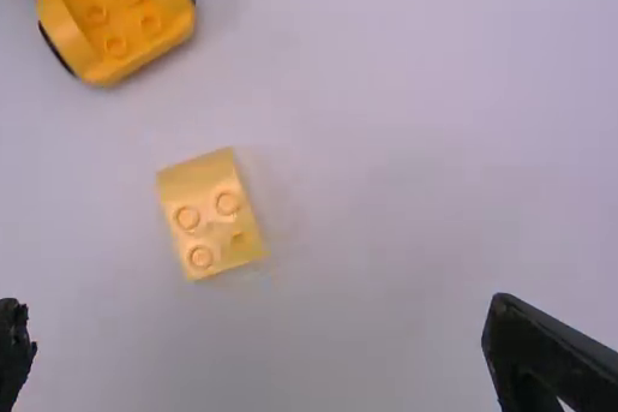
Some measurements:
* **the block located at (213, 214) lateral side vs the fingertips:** left
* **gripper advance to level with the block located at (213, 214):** 7.3 cm
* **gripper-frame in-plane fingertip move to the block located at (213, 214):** 1.6 cm left; 2.2 cm down
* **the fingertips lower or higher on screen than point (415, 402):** higher
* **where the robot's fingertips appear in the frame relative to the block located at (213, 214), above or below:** below
